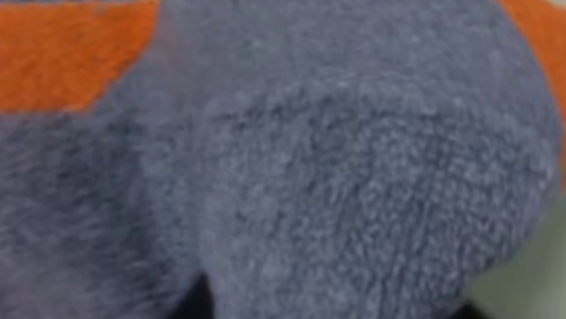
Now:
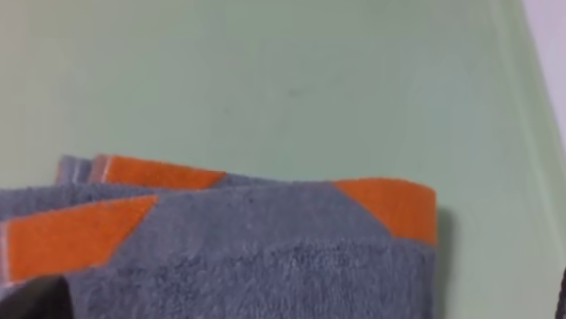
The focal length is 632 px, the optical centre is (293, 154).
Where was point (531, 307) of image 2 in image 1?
out of view
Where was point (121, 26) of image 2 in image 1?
out of view
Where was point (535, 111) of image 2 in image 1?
out of view
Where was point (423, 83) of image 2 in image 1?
out of view
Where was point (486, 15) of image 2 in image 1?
out of view
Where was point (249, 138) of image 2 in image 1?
out of view
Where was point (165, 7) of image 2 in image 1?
out of view
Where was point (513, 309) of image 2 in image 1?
out of view
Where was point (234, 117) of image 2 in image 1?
out of view
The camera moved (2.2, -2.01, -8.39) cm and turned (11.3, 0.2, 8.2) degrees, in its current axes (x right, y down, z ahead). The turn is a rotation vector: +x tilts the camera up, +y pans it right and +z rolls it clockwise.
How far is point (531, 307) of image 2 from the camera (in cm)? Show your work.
In image 1: out of view, so can't triangulate
Depth ≈ 25.9 cm
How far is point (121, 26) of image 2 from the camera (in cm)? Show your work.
In image 1: out of view, so can't triangulate
Depth ≈ 27.4 cm
